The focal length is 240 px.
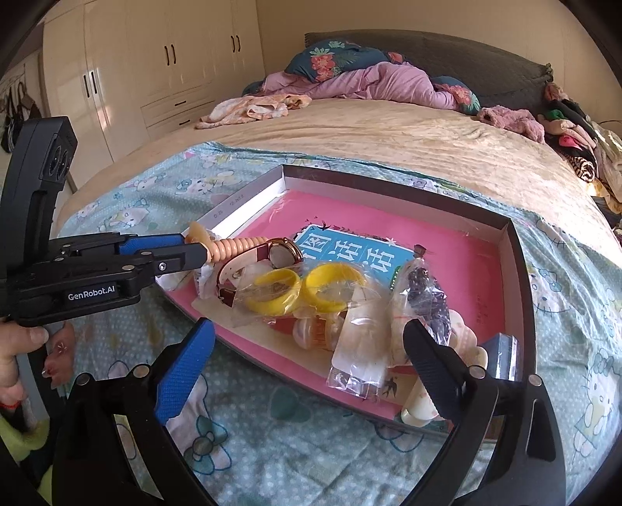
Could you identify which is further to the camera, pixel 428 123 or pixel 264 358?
pixel 428 123

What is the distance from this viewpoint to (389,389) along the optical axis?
12.8 cm

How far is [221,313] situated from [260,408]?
8.2 cm

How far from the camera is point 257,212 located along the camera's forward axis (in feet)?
0.952

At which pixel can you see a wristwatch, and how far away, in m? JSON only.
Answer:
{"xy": [272, 255], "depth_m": 0.199}

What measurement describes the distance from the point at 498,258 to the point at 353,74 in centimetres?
136.1

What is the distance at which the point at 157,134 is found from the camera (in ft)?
5.323

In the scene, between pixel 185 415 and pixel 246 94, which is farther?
pixel 246 94

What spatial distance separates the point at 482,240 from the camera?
21.8cm

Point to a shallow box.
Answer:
(517,249)

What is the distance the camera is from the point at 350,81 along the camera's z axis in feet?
3.605

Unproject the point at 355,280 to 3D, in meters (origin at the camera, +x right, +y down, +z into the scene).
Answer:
(0.027, 0.015, 0.138)

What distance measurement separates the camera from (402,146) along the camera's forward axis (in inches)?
17.96

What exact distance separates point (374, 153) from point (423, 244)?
0.274m

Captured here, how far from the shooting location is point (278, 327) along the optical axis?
169 millimetres

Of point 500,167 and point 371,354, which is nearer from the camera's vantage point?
point 371,354

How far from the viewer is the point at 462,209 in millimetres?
222

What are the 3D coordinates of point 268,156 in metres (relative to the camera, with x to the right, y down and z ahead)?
(-0.081, -0.197, 0.444)
